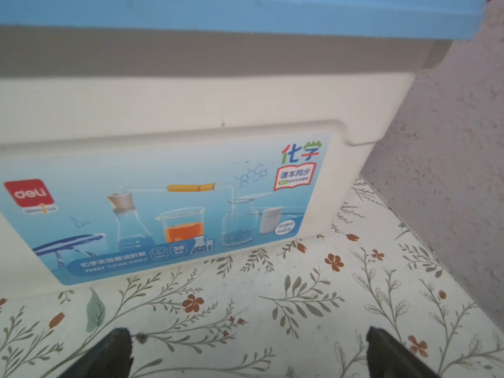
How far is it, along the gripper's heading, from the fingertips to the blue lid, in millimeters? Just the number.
62
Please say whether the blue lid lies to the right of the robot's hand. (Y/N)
Y
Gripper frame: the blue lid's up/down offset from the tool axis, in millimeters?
up by 107
